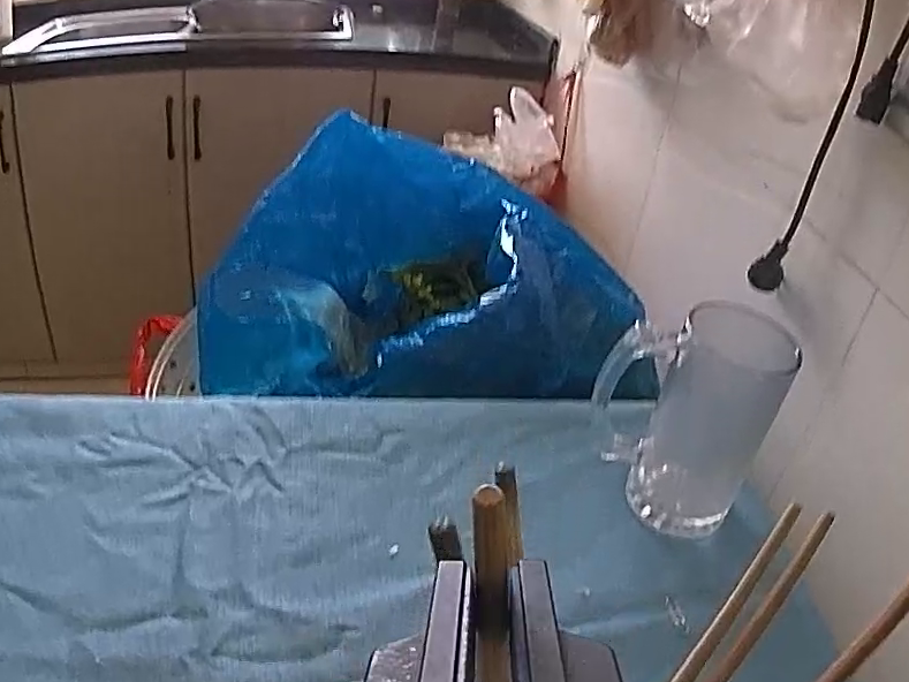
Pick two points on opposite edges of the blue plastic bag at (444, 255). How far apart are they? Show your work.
Real size ~ 39.6 cm
Opposite edges: (225, 253), (600, 257)
Apparent size = sqrt((600 - 225)**2 + (257 - 253)**2) = 375 px
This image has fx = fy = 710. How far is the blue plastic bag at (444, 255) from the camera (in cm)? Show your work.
Depth = focal length * real size / apparent size = 710 * 39.6 / 375 = 75.0 cm
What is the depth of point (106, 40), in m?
1.148
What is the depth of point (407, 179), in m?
0.720
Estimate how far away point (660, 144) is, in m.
0.896
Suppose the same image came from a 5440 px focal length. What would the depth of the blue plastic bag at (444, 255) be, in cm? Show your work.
Depth = focal length * real size / apparent size = 5440 * 39.6 / 375 = 574.5 cm
